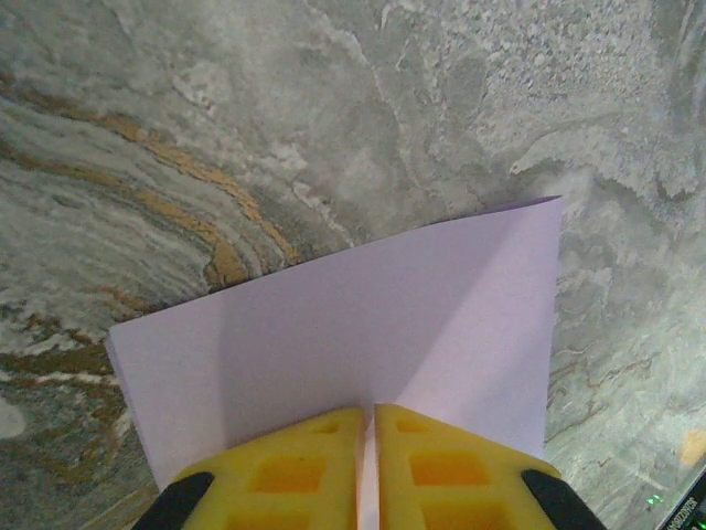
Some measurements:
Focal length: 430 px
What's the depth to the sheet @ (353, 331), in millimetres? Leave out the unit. 84
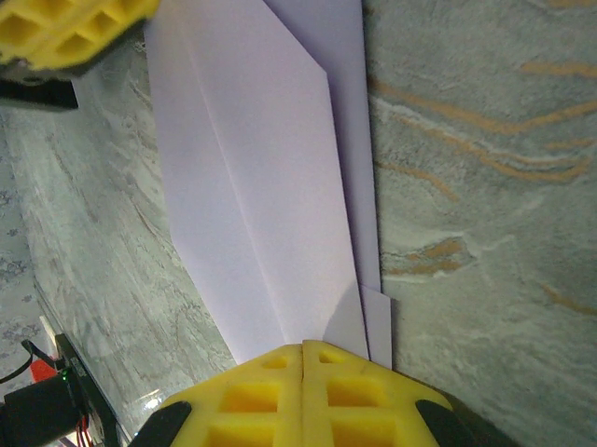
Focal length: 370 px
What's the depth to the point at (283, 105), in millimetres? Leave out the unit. 84
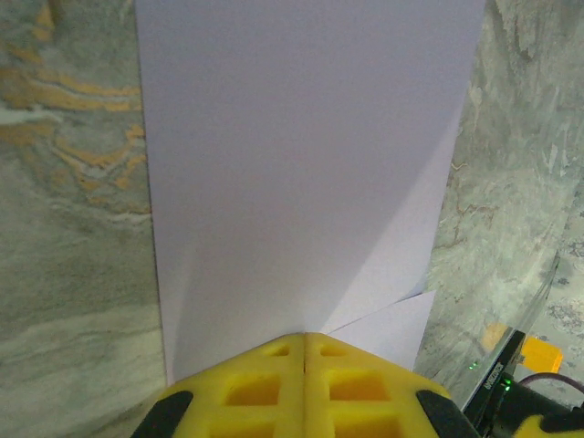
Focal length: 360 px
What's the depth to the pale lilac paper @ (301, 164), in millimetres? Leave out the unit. 76
